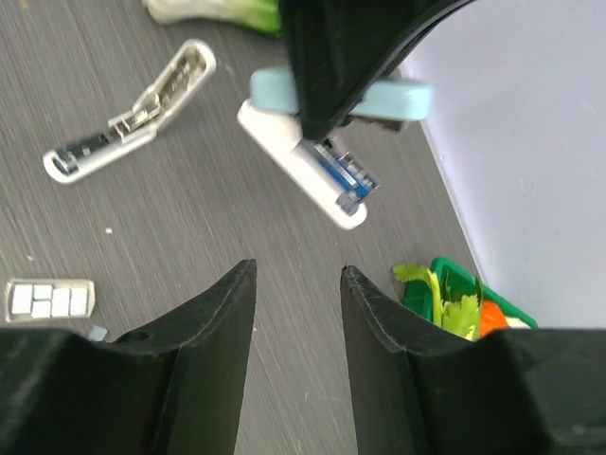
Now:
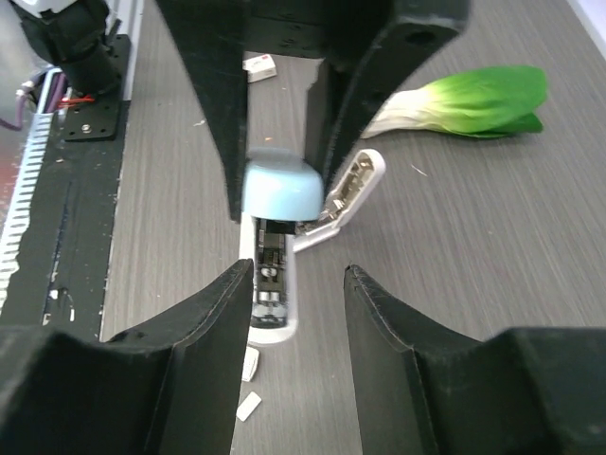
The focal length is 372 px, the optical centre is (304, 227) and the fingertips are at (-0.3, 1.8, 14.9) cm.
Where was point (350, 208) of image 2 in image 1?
[174, 109]
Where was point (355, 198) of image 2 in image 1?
[181, 98]
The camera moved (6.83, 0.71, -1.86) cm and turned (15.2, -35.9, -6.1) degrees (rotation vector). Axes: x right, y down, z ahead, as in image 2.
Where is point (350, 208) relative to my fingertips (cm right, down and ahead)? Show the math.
Same point in image 1: (174, 109)
Lens distortion: small
Without the rotation = (174, 109) rotated by (-15.2, 35.9, 6.1) degrees = (424, 215)
Disparity in x = 424 - 350 = 74 px
Pixels from centre = 424 - 304 = 120 px
Depth = (focal length * move right - pixels from centre * move ahead) / disparity = (372 * 6.83 - 120 * (-1.86)) / 74 = (2540.76 - (-223.2)) / 74 = 2763.96 / 74 = 37.4 cm
Right of the camera = (x - centre x) * depth / focal length = (350 - 304) * 37.4 / 372 = 4.6 cm
Down from the camera = (y - centre y) * depth / focal length = (208 - 227) * 37.4 / 372 = -1.9 cm
Offset = (right, down, depth) - fingertips = (4.6, -1.9, 37.4) - (-0.3, 1.8, 14.9) = (4.9, -3.7, 22.5) cm
If I closed now, would that point be between the fingertips? no
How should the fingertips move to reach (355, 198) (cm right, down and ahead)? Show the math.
Same point in image 1: (181, 98)
Lens distortion: small
Without the rotation = (181, 98) rotated by (-15.2, 35.9, 6.1) degrees = (432, 205)
Disparity in x = 432 - 355 = 77 px
Pixels from centre = 432 - 304 = 128 px
Depth = (focal length * move right - pixels from centre * move ahead) / disparity = (372 * 6.83 - 128 * (-1.86)) / 77 = (2540.76 - (-238.08)) / 77 = 2778.84 / 77 = 36.1 cm
Right of the camera = (x - centre x) * depth / focal length = (355 - 304) * 36.1 / 372 = 4.9 cm
Down from the camera = (y - centre y) * depth / focal length = (198 - 227) * 36.1 / 372 = -2.8 cm
Offset = (right, down, depth) - fingertips = (4.9, -2.8, 36.1) - (-0.3, 1.8, 14.9) = (5.2, -4.6, 21.2) cm
If I closed now, would that point be between the fingertips? no
